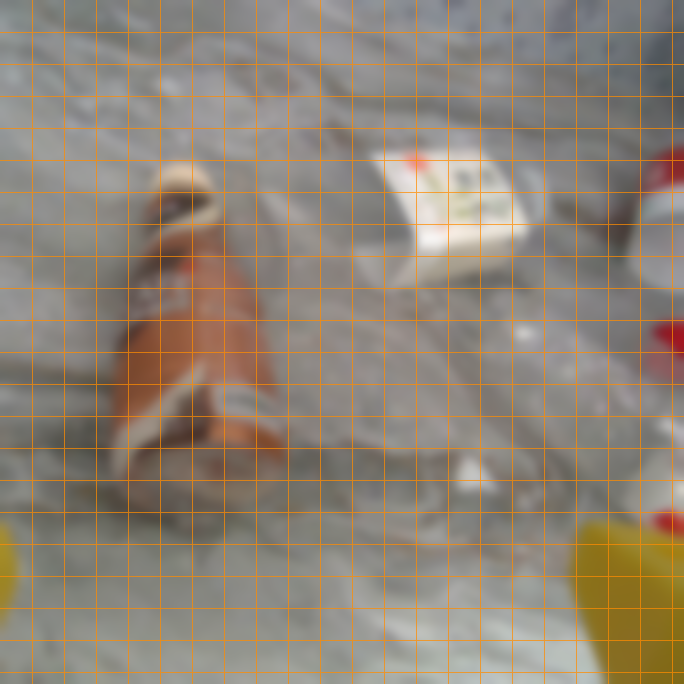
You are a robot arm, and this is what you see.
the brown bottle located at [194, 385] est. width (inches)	2
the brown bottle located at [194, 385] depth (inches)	7
